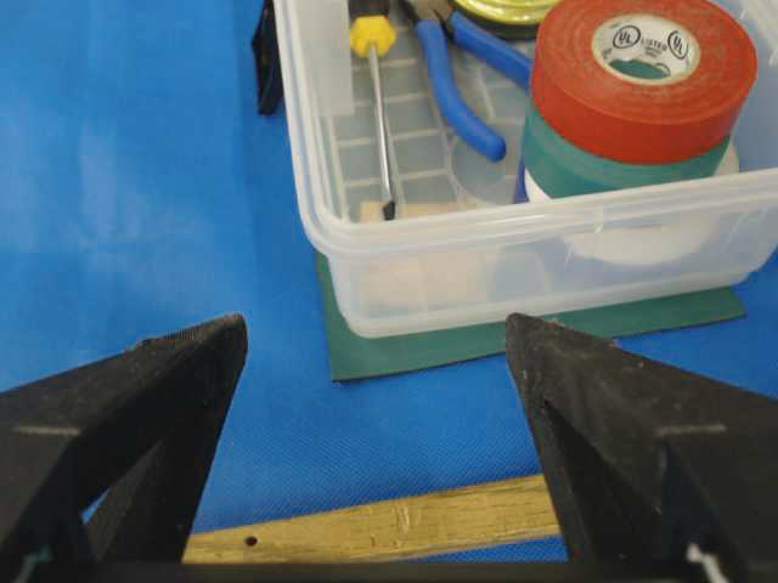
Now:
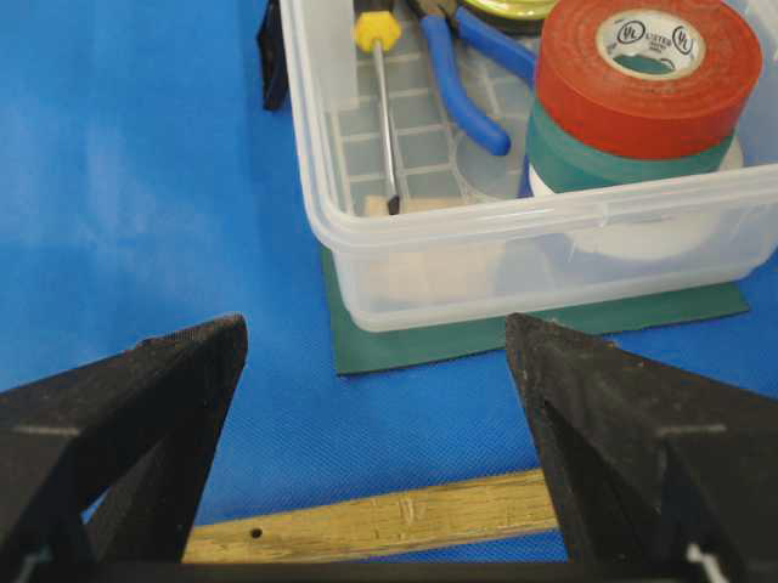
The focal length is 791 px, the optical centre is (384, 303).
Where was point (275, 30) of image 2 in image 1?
[269, 33]
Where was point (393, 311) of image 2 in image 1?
[389, 317]
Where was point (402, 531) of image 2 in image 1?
[398, 539]
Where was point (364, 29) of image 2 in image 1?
[359, 34]
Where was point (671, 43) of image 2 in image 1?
[666, 47]
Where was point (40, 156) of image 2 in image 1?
[34, 161]
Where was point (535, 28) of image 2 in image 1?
[530, 33]
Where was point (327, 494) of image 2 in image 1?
[323, 502]
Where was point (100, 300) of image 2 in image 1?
[94, 307]
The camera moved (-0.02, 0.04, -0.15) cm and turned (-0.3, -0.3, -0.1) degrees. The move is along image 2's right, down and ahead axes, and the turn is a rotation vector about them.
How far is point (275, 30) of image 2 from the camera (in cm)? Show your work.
In image 1: (269, 33)
Lens distortion: small
Without the rotation = (269, 33) rotated by (0.3, 0.3, 0.1) degrees = (273, 28)
Shift in x = 273 − 275 = -2 px, too small to triangulate
Estimated depth ≈ 36.8 cm
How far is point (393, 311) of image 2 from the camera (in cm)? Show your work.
In image 1: (389, 317)
Lens distortion: small
Without the rotation = (389, 317) rotated by (0.3, 0.3, 0.1) degrees = (393, 313)
Shift in y = 313 − 311 = 2 px, too small to triangulate
Estimated depth ≈ 28.5 cm
